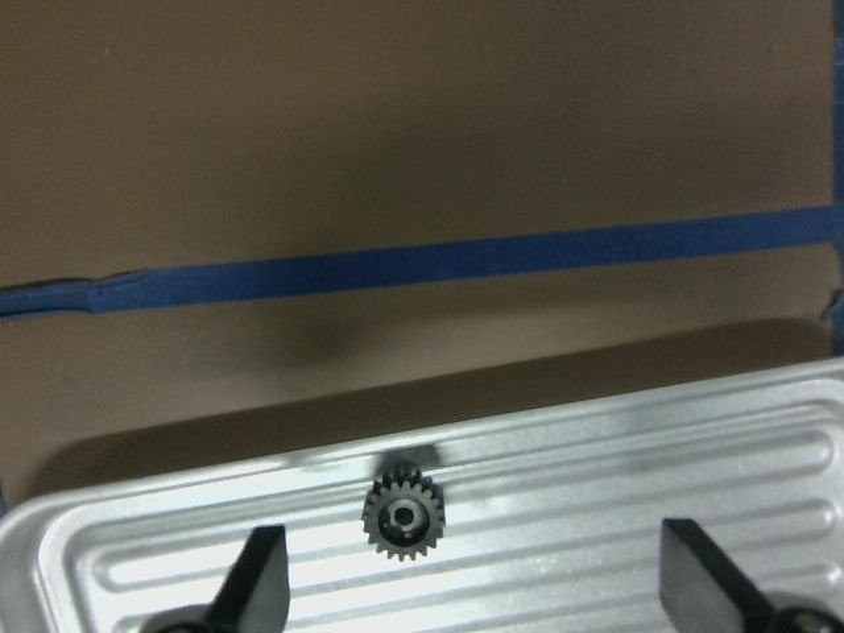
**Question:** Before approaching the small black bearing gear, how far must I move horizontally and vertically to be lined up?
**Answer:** Left: 1.7 cm; up: 0.6 cm

